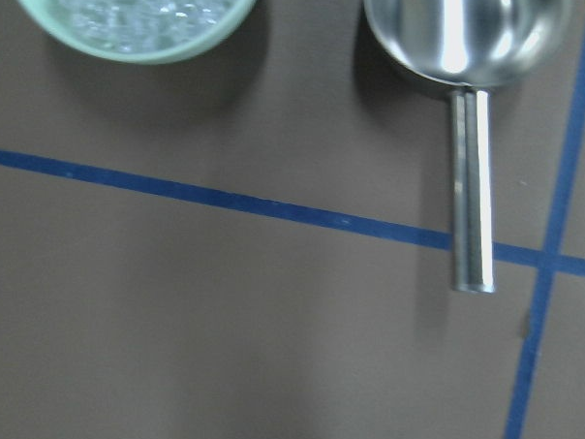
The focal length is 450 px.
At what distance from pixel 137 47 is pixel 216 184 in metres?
0.08

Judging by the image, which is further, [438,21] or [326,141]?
[326,141]

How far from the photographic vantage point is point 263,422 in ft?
0.89

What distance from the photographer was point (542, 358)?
0.844 feet

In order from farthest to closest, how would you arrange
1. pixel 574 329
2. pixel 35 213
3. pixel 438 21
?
pixel 35 213 > pixel 574 329 > pixel 438 21

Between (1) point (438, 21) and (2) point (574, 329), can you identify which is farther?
(2) point (574, 329)

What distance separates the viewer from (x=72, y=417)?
0.28 metres

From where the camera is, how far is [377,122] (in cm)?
25.9

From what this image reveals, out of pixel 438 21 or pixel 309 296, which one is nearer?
pixel 438 21

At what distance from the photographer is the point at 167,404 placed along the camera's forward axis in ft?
0.91

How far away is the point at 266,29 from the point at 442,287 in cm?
18.2

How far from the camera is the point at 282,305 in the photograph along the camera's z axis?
0.878 feet

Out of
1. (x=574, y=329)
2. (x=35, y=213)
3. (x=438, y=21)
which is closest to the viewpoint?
(x=438, y=21)

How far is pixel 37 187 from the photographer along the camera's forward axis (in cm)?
27.6

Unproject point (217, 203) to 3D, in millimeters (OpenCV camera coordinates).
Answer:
(-45, -9, 268)

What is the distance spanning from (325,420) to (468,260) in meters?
0.13

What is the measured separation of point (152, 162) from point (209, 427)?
0.17 m

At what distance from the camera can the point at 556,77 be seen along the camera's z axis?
24.9cm

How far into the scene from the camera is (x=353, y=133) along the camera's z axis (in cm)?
26.0

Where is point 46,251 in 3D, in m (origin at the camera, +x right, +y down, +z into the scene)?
(-0.152, 0.020, 0.277)

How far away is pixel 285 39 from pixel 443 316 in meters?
0.19

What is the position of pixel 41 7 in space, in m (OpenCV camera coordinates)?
(-0.123, -0.104, 0.220)

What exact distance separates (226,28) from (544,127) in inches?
7.19
